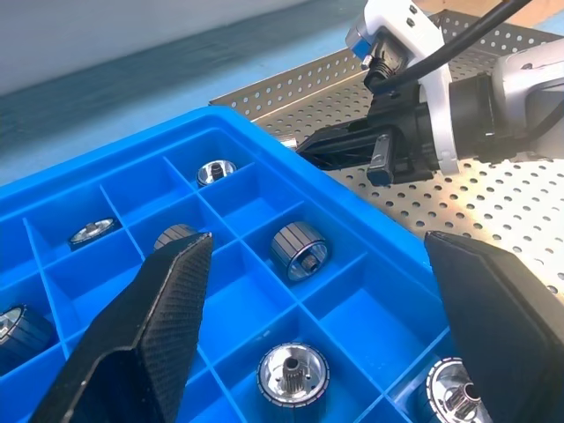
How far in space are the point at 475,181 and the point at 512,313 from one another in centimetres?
26.1

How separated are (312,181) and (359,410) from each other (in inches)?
5.00

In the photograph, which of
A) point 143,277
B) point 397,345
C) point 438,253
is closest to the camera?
point 143,277

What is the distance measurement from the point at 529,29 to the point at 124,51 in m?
0.548

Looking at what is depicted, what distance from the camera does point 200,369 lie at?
0.165 m

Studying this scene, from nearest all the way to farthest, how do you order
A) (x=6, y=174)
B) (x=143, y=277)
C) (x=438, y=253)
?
(x=143, y=277) < (x=438, y=253) < (x=6, y=174)

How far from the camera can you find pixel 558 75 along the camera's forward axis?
6.32 inches

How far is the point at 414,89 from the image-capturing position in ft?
0.651

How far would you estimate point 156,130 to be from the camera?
26.4 centimetres

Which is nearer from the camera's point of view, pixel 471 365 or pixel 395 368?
pixel 471 365

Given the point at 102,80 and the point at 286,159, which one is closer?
the point at 286,159

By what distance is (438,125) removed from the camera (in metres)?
0.191

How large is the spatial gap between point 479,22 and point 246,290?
180mm

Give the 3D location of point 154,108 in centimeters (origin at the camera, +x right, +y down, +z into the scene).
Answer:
(-15.1, -12.3, 40.3)

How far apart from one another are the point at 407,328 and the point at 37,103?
49.2cm

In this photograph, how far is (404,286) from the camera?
7.16 inches

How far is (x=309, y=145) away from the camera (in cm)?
25.2

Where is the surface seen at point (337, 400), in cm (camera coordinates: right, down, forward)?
(2.7, 9.3, 16.8)

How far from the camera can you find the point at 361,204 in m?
0.198

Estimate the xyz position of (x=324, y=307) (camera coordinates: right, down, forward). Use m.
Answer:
(0.024, 0.055, 0.197)

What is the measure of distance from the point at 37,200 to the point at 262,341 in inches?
7.32

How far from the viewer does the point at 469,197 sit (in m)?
0.277

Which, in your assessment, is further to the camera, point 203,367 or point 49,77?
point 49,77
